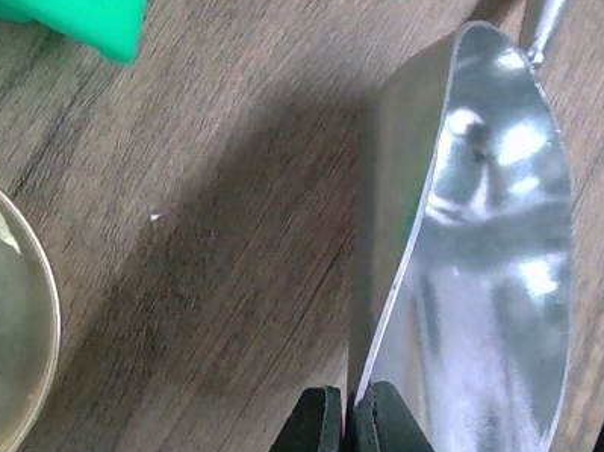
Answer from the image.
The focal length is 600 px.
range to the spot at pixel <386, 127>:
4.7 inches
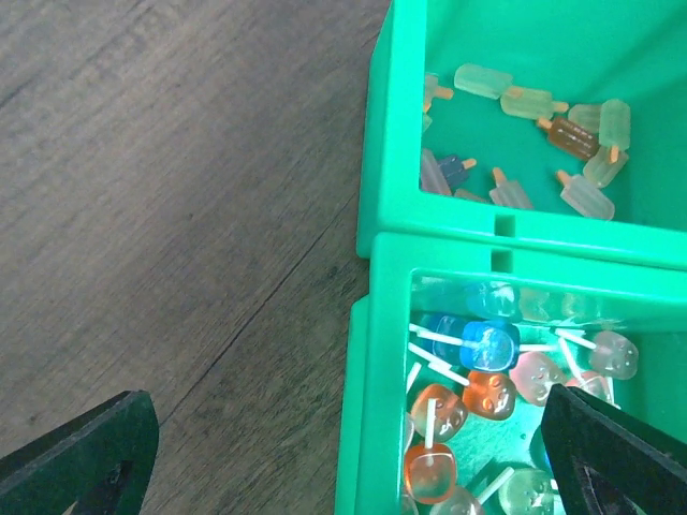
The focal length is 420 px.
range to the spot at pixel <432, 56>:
7.8 inches
